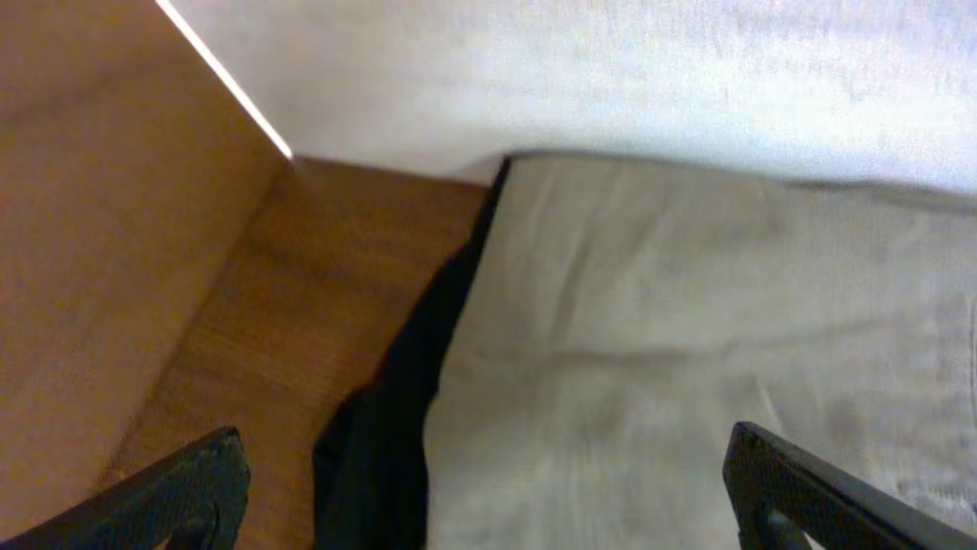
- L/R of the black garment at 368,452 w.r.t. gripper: left
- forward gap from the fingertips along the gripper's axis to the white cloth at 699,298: 4 in
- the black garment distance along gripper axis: 4 in
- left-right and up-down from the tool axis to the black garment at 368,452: left 2 in and down 4 in
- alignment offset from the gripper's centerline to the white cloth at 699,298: right 3 in and down 1 in
